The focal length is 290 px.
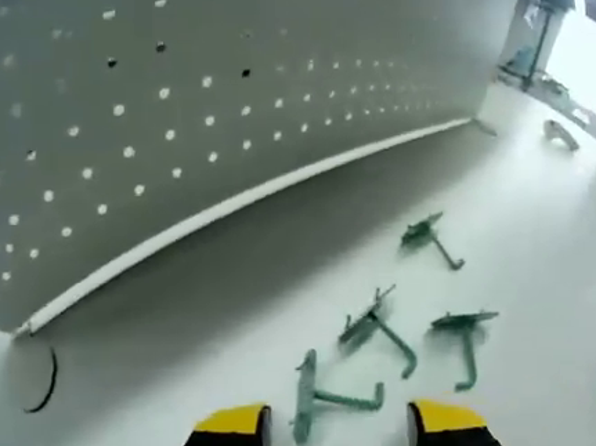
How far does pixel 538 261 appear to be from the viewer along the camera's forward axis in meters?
0.20

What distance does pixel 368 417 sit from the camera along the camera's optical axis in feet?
0.38

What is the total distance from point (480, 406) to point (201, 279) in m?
0.18

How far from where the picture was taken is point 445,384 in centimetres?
12.5

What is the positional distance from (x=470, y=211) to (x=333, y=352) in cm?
19.3

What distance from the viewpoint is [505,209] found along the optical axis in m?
0.25

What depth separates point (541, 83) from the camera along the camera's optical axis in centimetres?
240.0

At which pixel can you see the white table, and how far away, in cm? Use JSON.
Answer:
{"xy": [539, 275], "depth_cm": 18.7}

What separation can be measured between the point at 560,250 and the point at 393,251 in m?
0.21

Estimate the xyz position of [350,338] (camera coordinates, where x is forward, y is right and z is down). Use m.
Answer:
(0.147, 0.028, 0.062)

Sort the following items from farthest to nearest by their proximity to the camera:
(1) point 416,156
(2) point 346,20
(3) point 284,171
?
(1) point 416,156 → (3) point 284,171 → (2) point 346,20

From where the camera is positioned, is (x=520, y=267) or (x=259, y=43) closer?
(x=259, y=43)

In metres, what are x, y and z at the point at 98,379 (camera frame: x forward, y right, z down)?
(0.119, -0.115, 0.079)

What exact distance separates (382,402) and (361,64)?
0.797 ft

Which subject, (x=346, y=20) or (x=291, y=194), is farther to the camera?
(x=291, y=194)

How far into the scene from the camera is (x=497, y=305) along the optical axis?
0.16 metres

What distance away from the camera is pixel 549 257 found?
20.5cm

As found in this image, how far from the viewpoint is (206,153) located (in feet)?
0.59

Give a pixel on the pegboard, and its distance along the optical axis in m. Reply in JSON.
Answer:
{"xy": [208, 82], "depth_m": 0.150}
